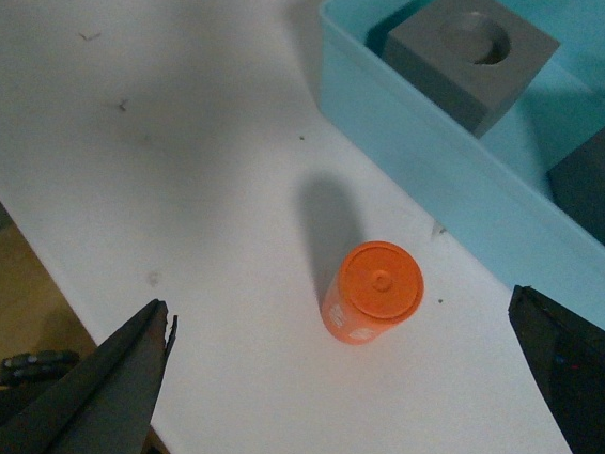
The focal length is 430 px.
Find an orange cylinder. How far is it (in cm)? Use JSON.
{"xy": [374, 294], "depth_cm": 22.0}
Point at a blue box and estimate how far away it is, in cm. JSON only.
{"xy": [485, 187], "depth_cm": 25.1}
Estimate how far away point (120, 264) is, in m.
0.298
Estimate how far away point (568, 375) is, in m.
0.083
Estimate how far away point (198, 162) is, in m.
0.335
